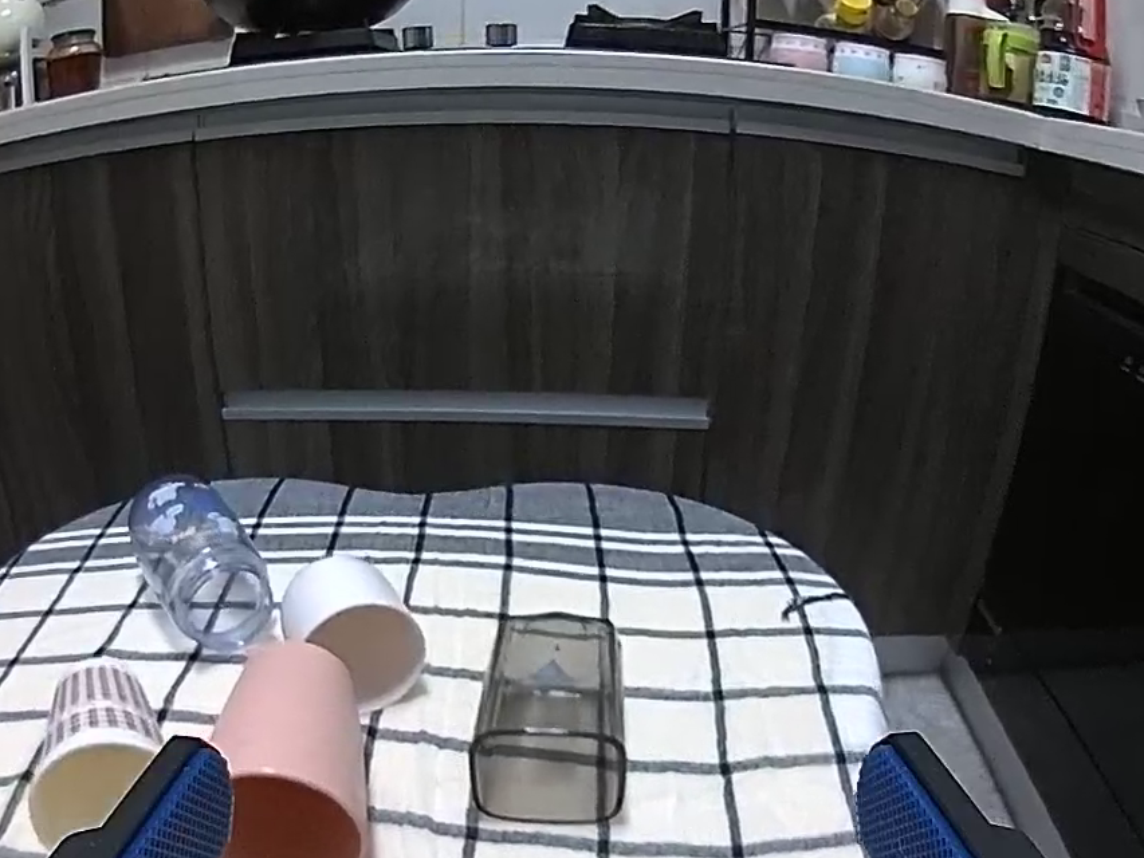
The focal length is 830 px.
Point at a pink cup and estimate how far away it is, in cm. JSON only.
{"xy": [289, 728], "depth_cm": 31.3}
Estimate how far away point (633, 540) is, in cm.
57.7
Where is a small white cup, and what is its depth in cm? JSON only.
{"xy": [341, 607], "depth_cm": 39.0}
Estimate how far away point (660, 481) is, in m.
1.002
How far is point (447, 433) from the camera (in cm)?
97.8
